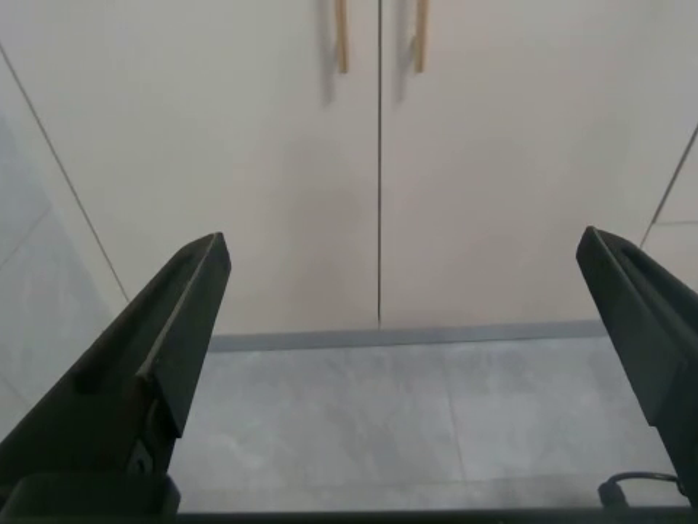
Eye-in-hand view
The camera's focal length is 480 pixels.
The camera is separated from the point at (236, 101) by fifty-three centimetres.
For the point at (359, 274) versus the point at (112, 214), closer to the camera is the point at (112, 214).
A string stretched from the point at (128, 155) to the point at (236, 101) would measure fifteen centimetres.
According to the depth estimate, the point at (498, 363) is eighty-four centimetres from the camera.
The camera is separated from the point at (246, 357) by eighty-seven centimetres.
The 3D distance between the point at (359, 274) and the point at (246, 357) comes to twenty-nine centimetres.
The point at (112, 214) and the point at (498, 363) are sixty-five centimetres apart.
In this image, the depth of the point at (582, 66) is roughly fifty centimetres.
